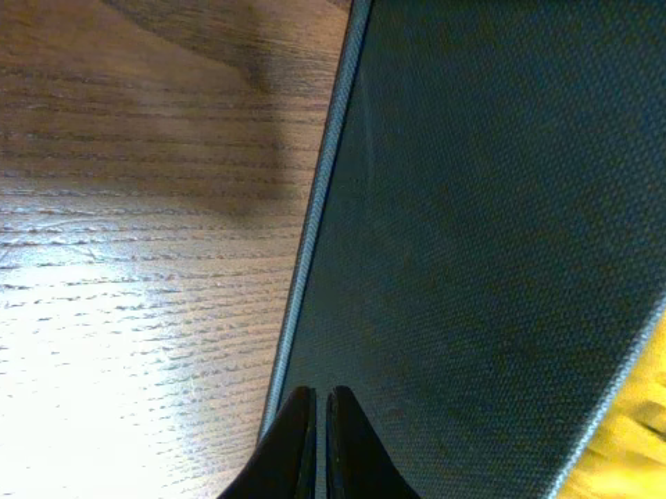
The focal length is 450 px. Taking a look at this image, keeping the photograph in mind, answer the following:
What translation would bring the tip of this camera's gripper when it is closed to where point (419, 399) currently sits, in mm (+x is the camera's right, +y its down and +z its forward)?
(22, -2, -1)

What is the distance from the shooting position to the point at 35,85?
0.08m

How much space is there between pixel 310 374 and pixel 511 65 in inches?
3.77

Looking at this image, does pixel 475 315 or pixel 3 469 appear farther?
pixel 3 469

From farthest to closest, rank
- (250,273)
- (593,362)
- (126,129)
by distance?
(250,273), (126,129), (593,362)

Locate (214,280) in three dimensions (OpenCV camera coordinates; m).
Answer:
(-0.031, 0.008, 0.118)

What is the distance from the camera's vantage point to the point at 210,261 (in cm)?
11.5

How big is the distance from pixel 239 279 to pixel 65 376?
4.8 centimetres

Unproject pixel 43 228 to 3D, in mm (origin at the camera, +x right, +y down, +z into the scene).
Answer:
(-59, -4, 90)

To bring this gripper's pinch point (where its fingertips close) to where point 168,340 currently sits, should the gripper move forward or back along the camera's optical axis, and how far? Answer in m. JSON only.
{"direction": "forward", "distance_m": 0.024}

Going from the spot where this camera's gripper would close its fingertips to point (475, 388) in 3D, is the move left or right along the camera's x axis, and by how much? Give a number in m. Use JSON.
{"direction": "right", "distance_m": 0.030}

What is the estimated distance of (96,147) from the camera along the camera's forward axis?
3.50 inches

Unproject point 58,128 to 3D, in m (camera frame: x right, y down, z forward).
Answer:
(-0.052, -0.023, 0.084)

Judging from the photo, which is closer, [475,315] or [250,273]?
[475,315]

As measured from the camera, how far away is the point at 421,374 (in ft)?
0.31

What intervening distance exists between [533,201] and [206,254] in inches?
3.02

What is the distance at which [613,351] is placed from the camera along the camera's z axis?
0.06m

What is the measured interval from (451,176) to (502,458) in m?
0.05

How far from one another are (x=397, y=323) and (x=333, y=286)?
2.7 cm

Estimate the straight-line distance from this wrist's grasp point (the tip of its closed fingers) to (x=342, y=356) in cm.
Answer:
2.5

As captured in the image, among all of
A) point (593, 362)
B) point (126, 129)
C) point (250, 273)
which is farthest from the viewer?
point (250, 273)

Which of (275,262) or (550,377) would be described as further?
(275,262)

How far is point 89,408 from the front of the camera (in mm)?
115

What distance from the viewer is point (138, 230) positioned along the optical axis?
3.98 inches

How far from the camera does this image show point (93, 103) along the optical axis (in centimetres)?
8.5

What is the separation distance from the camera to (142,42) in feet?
0.28

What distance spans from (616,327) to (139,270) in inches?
3.76
